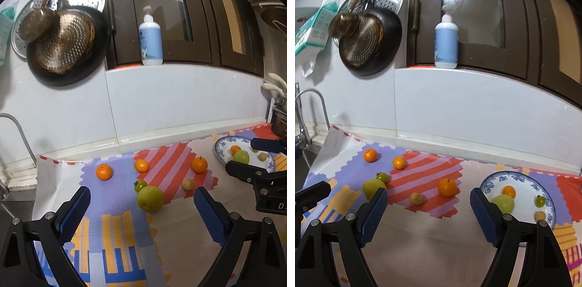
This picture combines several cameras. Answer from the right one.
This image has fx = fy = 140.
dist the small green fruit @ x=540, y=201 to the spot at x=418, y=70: 43.1 centimetres
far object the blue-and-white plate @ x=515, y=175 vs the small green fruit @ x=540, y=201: the blue-and-white plate
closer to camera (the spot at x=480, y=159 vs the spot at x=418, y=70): the spot at x=418, y=70
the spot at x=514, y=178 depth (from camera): 31.9 centimetres
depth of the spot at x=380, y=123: 40.3 centimetres
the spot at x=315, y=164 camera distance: 29.9 centimetres
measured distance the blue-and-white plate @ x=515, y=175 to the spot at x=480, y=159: 11.3 centimetres
